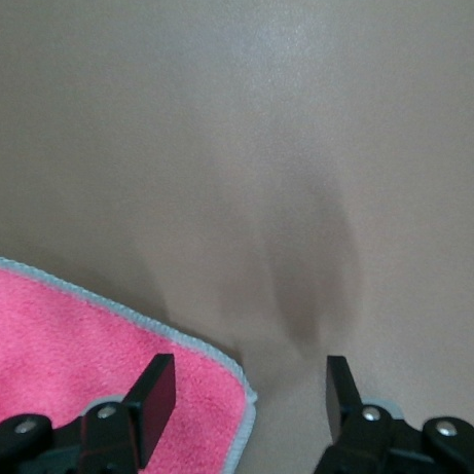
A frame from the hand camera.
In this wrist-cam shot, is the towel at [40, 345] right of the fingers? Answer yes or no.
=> No
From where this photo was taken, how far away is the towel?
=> 162 mm
